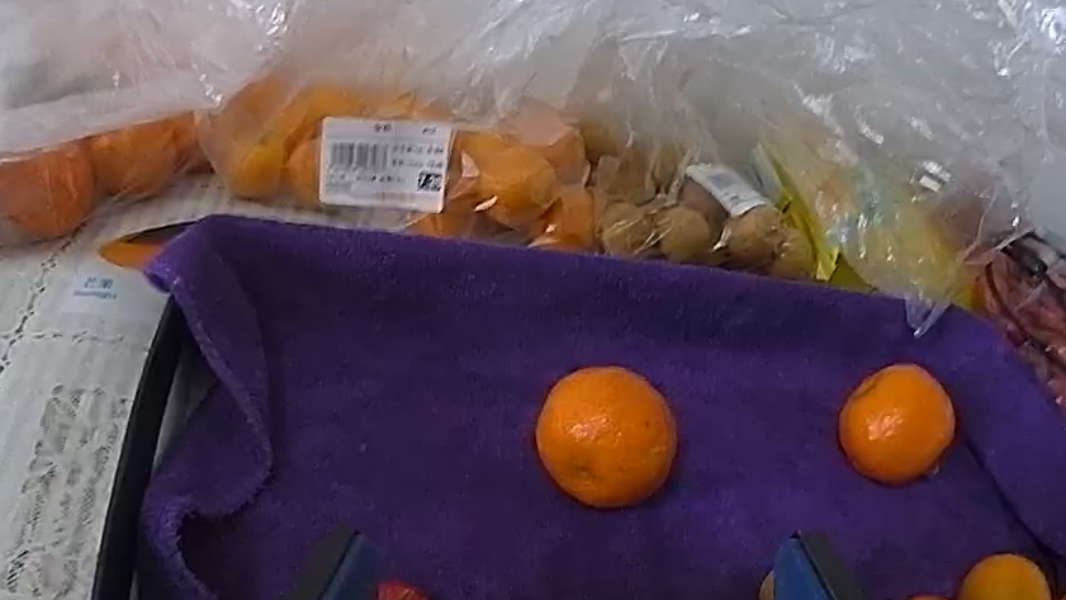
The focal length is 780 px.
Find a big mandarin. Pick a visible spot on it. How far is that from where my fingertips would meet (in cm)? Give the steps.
Where the fingertips would meet: pixel (575, 545), depth ≈ 13.1 cm
Big mandarin: pixel (606, 426), depth ≈ 21.6 cm
Forward = object depth - fingertip depth = 21.6 - 13.1 = 8.5 cm
Right of the fingertips ≈ 0.9 cm
Down from the fingertips ≈ -1.1 cm
Straight-line distance = sqrt(forward^2 + right^2 + down^2) = sqrt(8.5^2 + 0.9^2 + (-1.1)^2) = 8.6 cm
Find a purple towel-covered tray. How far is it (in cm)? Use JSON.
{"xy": [382, 369], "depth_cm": 25.1}
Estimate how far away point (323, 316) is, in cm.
25.1
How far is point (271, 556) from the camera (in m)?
0.18
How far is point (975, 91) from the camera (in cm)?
20.7
